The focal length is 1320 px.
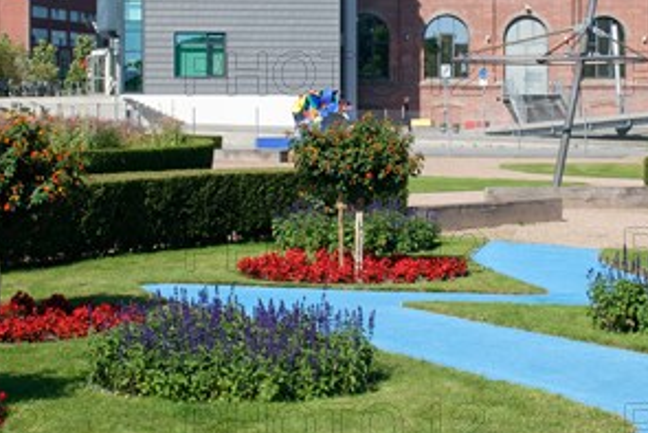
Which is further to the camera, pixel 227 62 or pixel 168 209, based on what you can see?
pixel 227 62

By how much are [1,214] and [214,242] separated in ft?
31.7

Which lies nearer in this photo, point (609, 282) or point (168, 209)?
point (609, 282)

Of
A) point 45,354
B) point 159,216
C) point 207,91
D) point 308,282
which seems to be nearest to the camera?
point 45,354

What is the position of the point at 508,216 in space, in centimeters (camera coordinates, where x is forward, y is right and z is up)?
(2752, 386, 0)

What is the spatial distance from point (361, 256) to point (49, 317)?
19.4 feet

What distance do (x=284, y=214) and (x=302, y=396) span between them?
12614mm

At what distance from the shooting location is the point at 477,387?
40.4ft

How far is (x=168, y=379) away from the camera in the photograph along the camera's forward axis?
1182 cm

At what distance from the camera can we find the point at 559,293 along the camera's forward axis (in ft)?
62.3

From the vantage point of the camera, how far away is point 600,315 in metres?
15.3

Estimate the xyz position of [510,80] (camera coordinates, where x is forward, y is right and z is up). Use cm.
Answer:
(7838, 1119, 815)

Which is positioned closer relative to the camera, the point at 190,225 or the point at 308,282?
the point at 308,282

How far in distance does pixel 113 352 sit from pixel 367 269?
790cm

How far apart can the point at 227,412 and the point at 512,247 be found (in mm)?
13699

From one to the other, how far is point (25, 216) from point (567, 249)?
11.8 meters

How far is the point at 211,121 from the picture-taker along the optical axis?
6639cm

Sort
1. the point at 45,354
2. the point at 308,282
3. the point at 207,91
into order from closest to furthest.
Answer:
the point at 45,354 → the point at 308,282 → the point at 207,91

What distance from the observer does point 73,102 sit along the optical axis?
57.3m

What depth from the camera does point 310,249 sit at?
22.2 metres

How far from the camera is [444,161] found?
47.5 m

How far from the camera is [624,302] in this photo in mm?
15051

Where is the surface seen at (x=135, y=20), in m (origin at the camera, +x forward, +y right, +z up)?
(67.67, -9.65, 10.00)
